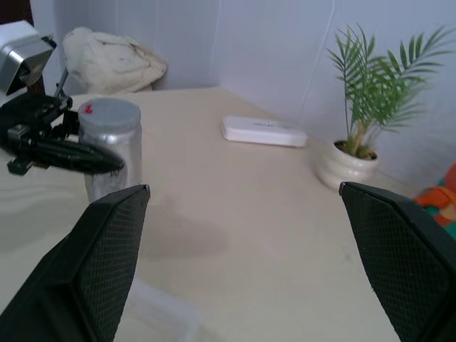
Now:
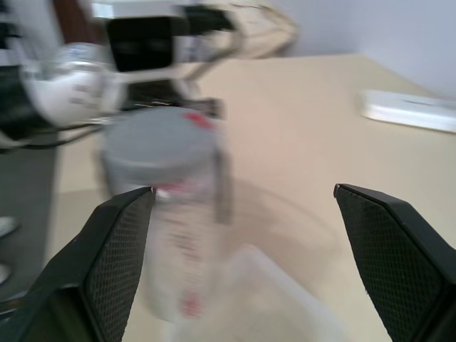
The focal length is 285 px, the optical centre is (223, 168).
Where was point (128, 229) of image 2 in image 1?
on the gripper
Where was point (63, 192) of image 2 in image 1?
out of view
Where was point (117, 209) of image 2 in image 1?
on the gripper
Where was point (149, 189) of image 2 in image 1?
on the gripper
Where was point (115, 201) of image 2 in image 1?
on the gripper
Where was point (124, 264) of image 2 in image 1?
on the gripper
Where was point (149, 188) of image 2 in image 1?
on the gripper
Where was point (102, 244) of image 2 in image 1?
on the gripper
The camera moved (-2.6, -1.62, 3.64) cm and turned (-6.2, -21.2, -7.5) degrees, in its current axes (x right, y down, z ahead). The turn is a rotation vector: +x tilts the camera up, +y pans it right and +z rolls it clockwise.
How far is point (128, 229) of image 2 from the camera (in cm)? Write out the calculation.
Match in image 1: it moves with the camera, so can't triangulate
Depth by eye ≈ 7.8 cm
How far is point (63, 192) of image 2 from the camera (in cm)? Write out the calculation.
Match in image 1: out of view, so can't triangulate
Depth by eye ≈ 35.9 cm
